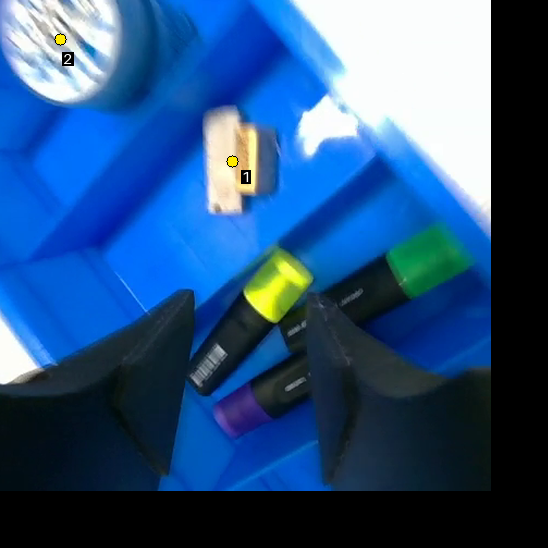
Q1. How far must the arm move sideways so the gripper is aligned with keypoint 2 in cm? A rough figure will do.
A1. left 8

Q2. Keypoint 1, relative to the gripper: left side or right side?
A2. left

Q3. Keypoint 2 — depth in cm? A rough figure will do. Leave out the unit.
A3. 18

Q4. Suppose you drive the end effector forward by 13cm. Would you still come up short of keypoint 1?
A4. nope

